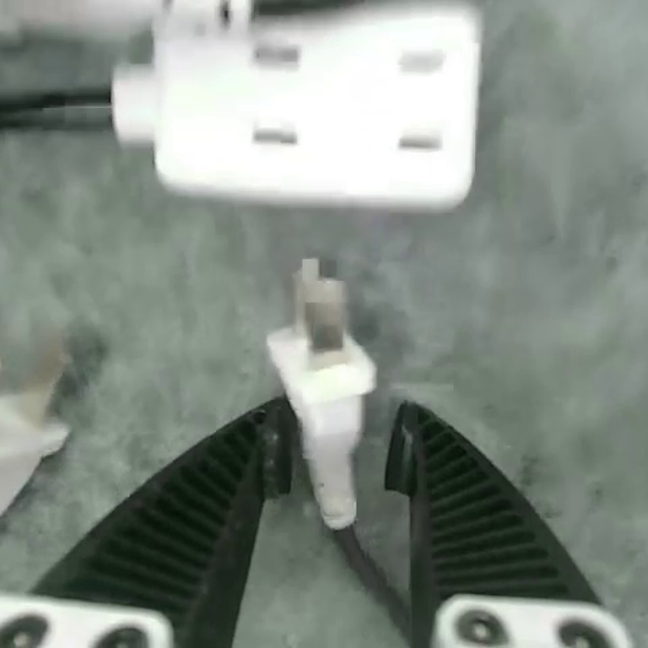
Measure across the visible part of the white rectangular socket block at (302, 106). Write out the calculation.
True size ≈ 5.7 cm
Endpoints: (114, 106), (475, 106)
Size in pixels = 475 - 114 = 361 px
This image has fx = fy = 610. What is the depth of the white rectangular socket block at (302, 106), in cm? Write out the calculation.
Distance from the camera = focal length * true size / size in pixels = 610 * 5.7 / 361 = 9.6 cm
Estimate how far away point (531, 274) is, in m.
0.12
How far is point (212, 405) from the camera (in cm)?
11.9
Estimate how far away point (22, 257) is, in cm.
10.8
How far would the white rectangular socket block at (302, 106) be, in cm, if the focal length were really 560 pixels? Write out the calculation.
Distance from the camera = focal length * true size / size in pixels = 560 * 5.7 / 361 = 8.8 cm
